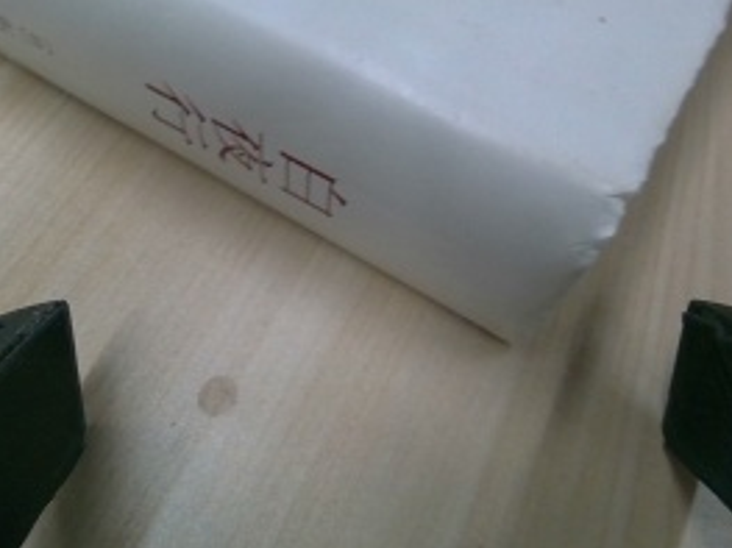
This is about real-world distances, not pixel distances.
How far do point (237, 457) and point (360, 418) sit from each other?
0.81 inches

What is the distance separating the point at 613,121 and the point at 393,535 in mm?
65

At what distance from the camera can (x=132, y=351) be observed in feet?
0.326

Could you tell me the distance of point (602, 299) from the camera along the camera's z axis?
0.112 metres

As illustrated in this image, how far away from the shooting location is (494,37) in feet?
0.266

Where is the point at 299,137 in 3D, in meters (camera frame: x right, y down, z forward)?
(-0.010, -0.020, 0.088)

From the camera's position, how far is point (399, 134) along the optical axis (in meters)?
0.079

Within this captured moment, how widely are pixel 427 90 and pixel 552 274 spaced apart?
0.094 ft

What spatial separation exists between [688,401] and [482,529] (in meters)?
0.034

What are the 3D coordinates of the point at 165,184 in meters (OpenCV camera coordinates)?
(-0.039, -0.017, 0.115)

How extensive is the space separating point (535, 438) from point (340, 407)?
0.032 metres

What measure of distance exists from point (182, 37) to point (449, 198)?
0.045 metres

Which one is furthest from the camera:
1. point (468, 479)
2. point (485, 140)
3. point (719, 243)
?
point (719, 243)

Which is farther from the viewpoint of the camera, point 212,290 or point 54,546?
point 212,290

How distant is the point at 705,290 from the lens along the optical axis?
0.376 feet

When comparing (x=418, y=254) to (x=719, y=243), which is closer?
(x=418, y=254)

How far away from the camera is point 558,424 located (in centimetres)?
10.1

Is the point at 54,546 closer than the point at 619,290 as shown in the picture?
Yes

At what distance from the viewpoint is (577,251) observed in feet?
0.251

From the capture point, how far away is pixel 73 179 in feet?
0.373

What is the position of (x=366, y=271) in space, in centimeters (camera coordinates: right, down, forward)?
(0.0, 0.0, 11.0)

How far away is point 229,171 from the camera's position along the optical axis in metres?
0.106

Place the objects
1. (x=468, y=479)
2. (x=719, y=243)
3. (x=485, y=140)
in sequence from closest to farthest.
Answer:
1. (x=485, y=140)
2. (x=468, y=479)
3. (x=719, y=243)
